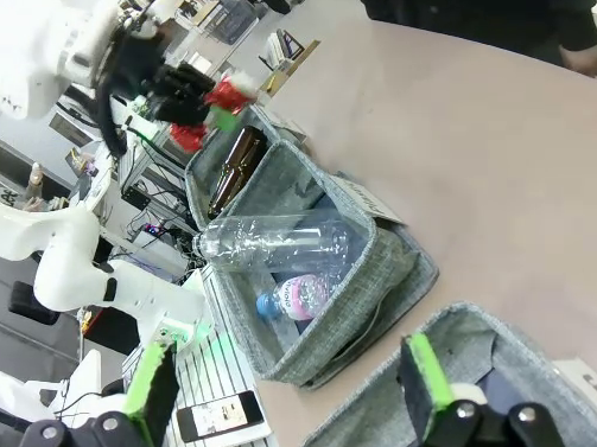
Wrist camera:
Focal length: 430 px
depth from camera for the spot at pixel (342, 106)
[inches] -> About 30.5 in.
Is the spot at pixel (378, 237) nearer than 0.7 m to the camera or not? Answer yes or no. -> yes
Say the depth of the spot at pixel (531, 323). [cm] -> Approximately 35.5 cm.
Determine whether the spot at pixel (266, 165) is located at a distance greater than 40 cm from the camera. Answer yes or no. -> yes
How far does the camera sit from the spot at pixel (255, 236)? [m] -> Looks like 0.590 m.
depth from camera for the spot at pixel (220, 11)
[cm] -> I'd say 222.7 cm.
